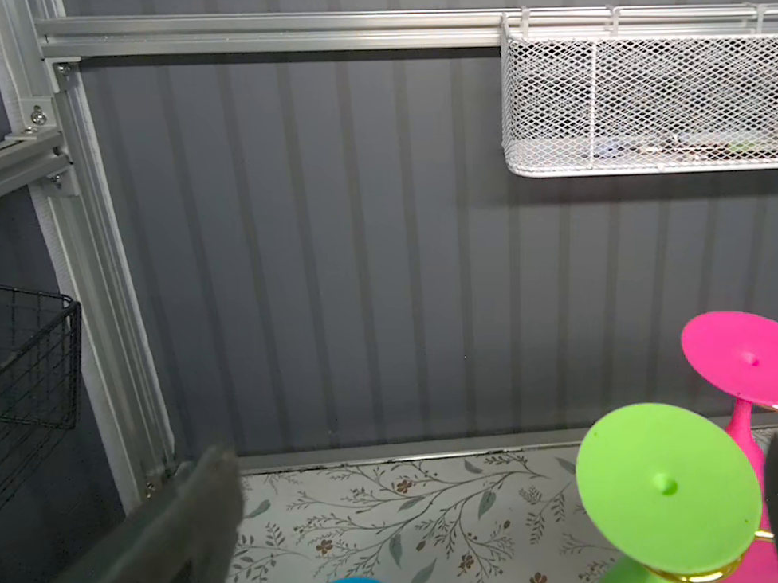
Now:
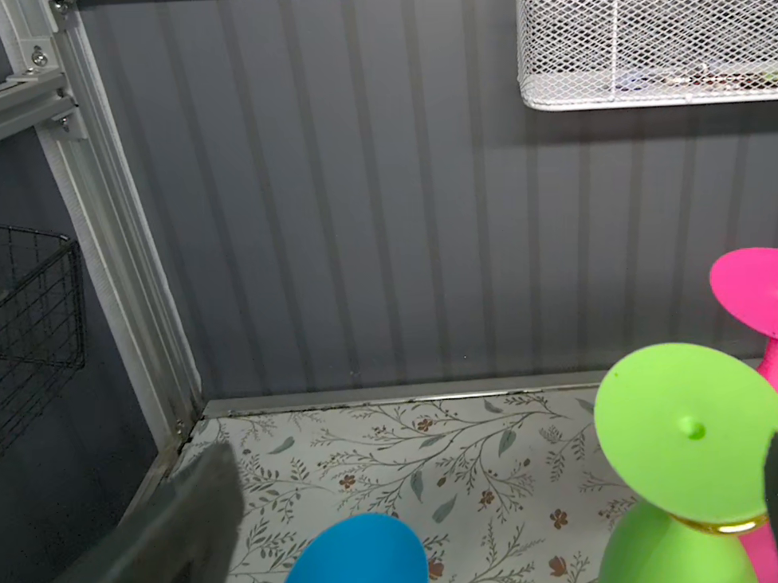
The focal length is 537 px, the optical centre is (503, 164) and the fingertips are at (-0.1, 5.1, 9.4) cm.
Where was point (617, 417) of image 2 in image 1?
[597, 474]
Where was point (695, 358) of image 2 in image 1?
[669, 417]
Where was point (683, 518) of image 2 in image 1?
[659, 571]
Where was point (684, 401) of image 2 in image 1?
[658, 459]
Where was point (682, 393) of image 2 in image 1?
[657, 451]
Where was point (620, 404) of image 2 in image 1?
[599, 461]
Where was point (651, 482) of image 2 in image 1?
[629, 536]
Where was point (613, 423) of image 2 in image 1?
[594, 480]
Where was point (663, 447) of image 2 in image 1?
[639, 502]
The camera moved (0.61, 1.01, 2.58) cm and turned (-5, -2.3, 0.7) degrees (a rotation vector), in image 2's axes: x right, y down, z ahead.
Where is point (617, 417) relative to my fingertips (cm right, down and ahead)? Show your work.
Same point in image 1: (597, 474)
Lens distortion: small
With the camera's turn undone = (597, 474) rotated by (5, 2.3, -0.7) degrees = (618, 415)
Parallax in y = 415 - 417 = -2 px, too small to triangulate
Depth by eye ≈ 21.6 cm
Right of the camera ≈ 4.6 cm
Down from the camera ≈ 9.5 cm
Offset = (right, down, depth) - fingertips = (4.6, 9.5, 21.6) - (-0.1, 5.1, 9.4) = (4.7, 4.4, 12.2) cm
Between the fingers? no
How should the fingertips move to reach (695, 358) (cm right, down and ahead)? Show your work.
Same point in image 1: (669, 417)
Lens distortion: small
With the camera's turn undone = (669, 417) rotated by (5, 2.3, -0.7) degrees = (689, 363)
Parallax in x = 689 - 695 = -6 px, too small to triangulate
Depth by eye ≈ 23.6 cm
Right of the camera ≈ 8.4 cm
Down from the camera ≈ 8.0 cm
Offset = (right, down, depth) - fingertips = (8.4, 8.0, 23.6) - (-0.1, 5.1, 9.4) = (8.5, 2.9, 14.2) cm
Between the fingers? no
